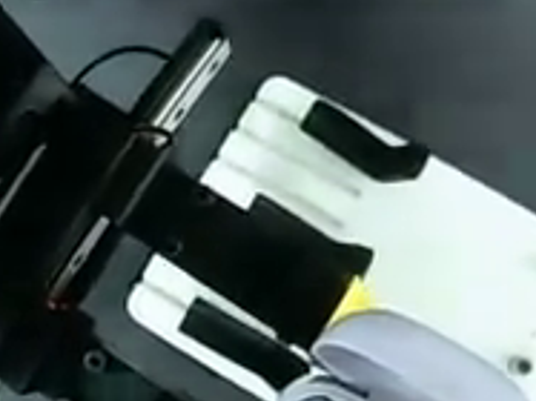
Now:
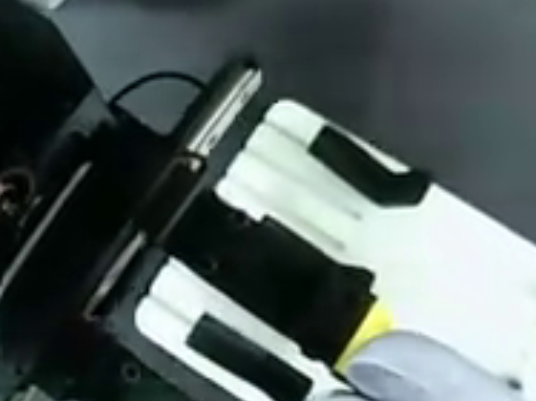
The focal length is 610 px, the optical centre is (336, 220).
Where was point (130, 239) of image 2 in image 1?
[94, 220]
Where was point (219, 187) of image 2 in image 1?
[208, 168]
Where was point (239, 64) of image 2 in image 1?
[204, 34]
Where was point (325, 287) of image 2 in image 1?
[302, 267]
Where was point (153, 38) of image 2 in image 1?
[143, 20]
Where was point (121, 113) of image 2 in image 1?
[83, 90]
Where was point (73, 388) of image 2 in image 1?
[35, 379]
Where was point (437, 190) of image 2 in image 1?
[435, 163]
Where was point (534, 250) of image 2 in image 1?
out of view
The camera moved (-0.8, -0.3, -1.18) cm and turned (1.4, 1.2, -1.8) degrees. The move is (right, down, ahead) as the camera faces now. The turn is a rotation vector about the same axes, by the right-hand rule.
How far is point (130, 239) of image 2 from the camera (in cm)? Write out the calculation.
Match in image 1: (94, 220)
Lens distortion: too large to triangulate
Depth by eye ≈ 14.3 cm
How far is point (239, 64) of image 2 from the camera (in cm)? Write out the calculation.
Match in image 1: (204, 34)
Lens distortion: too large to triangulate
Depth by eye ≈ 16.0 cm
